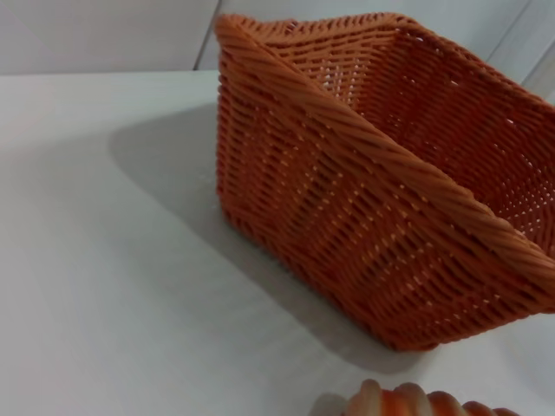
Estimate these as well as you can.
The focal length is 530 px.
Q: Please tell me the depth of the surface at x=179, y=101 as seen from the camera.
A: 0.359 m
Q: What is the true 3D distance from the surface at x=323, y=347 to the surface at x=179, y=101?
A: 0.195 m
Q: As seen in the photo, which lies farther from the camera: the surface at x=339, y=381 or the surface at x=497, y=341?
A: the surface at x=497, y=341
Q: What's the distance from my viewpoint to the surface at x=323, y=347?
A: 0.256 m
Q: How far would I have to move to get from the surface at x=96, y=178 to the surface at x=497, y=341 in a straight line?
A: 0.248 m
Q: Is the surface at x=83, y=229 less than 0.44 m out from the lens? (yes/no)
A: yes
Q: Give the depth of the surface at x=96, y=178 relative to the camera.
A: 0.271 m
